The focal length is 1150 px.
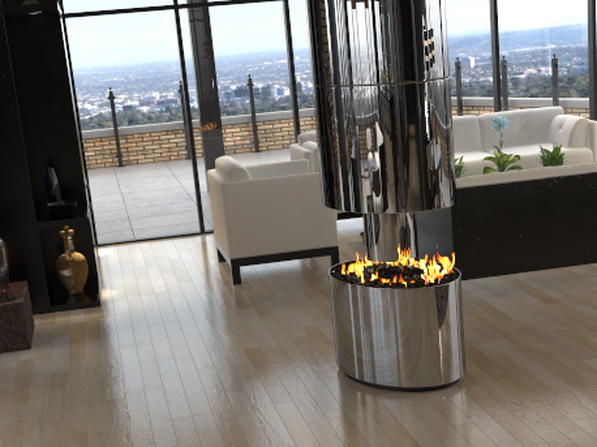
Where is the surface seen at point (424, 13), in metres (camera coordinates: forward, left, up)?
(5.30, -0.57, 0.93)

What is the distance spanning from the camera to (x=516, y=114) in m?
10.9

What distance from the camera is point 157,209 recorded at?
35.4 ft

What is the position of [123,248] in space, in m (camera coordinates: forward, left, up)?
(10.47, 1.57, -0.23)

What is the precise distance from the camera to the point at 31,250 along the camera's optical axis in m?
8.03

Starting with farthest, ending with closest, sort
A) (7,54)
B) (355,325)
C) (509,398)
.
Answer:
(7,54) → (355,325) → (509,398)

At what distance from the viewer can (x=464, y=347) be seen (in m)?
5.75

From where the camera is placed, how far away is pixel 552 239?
7224mm

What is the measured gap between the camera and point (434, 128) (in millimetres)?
5387

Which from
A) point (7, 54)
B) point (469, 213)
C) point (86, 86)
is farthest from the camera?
point (86, 86)

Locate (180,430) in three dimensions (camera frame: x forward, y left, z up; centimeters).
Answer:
(536, 56, -97)

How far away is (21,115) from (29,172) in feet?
1.34

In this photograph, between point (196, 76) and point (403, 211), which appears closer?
point (403, 211)

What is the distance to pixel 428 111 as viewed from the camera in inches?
211

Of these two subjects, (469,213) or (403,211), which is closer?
(403,211)

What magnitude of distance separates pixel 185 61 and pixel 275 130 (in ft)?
3.34

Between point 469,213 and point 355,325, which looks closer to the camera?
point 355,325

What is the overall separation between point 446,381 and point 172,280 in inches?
145

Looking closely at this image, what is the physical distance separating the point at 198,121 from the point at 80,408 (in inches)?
207

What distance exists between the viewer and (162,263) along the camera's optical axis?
9562mm

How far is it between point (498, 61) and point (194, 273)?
3.90 metres

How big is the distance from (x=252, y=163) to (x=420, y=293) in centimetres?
558

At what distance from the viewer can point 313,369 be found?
6.15 metres
